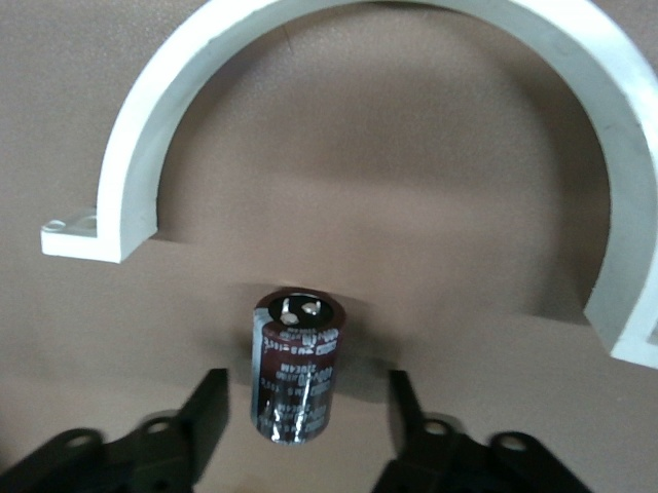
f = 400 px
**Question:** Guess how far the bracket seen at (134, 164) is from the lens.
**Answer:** 11.0 cm

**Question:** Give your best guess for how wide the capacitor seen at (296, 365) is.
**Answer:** 2.7 cm

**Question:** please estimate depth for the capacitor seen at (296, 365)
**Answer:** 12.2 cm

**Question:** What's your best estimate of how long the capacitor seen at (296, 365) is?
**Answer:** 5.3 cm

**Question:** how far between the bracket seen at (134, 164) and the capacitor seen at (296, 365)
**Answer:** 7.5 cm

